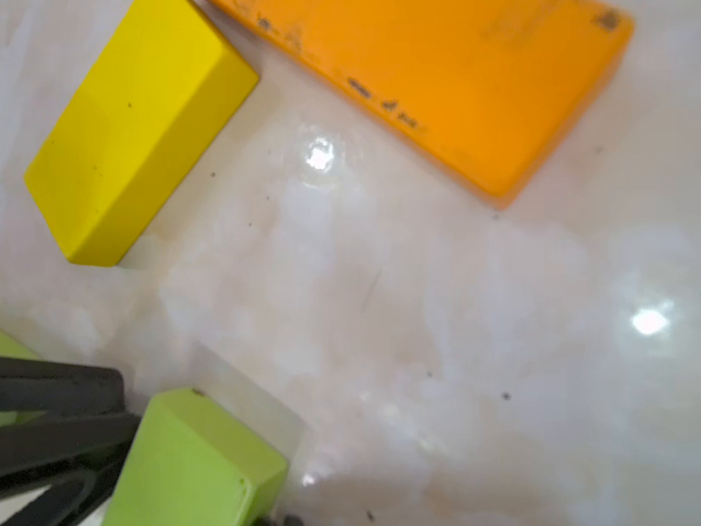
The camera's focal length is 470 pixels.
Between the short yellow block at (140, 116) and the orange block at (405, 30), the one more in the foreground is the orange block.
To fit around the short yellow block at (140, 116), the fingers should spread 1.3 in.
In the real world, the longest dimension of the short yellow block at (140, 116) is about 2.4 in.
